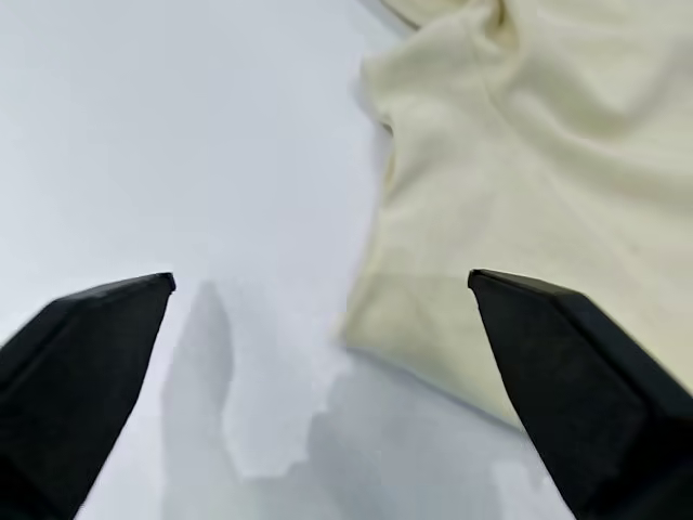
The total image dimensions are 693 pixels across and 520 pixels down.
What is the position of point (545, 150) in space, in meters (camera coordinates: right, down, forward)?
(0.100, -0.064, 0.165)

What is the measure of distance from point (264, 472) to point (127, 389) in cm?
6.0

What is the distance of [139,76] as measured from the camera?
162 mm

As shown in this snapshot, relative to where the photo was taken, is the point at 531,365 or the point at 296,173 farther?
the point at 296,173

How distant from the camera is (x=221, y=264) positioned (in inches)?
5.41

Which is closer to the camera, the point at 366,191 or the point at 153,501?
the point at 153,501

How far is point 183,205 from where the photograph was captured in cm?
14.4

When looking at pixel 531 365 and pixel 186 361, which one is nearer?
pixel 531 365

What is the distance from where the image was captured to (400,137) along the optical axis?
0.157 m

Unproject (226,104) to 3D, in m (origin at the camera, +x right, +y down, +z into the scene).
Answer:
(-0.059, -0.084, 0.162)

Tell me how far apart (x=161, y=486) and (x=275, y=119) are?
0.521 ft

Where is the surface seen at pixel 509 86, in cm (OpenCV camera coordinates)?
(8.3, -9.7, 16.8)

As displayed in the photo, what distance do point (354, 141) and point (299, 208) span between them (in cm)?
4.7

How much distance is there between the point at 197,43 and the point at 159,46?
19mm

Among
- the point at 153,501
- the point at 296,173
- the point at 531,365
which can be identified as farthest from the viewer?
the point at 296,173

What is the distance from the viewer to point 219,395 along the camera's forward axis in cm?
12.2

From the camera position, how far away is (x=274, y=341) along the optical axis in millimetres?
130

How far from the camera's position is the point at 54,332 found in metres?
0.060

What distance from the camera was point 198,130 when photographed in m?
0.156

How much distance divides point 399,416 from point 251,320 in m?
0.069

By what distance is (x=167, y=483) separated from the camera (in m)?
0.111

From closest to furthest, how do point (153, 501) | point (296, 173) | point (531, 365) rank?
point (531, 365) < point (153, 501) < point (296, 173)

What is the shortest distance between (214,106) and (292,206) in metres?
0.066
